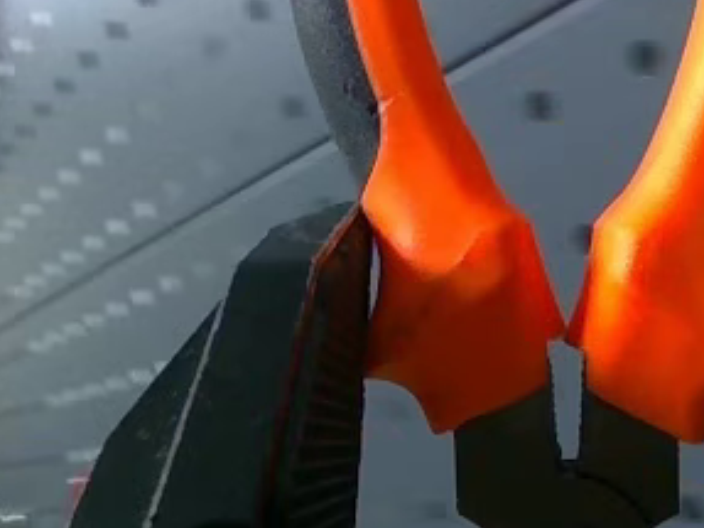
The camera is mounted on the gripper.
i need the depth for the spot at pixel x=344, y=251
approximately 84 mm
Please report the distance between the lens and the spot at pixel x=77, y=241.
approximately 350 mm
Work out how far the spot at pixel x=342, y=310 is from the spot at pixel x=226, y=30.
approximately 169 mm
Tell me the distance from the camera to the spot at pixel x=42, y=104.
approximately 335 mm
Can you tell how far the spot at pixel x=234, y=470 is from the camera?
approximately 64 mm
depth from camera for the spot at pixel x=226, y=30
approximately 236 mm
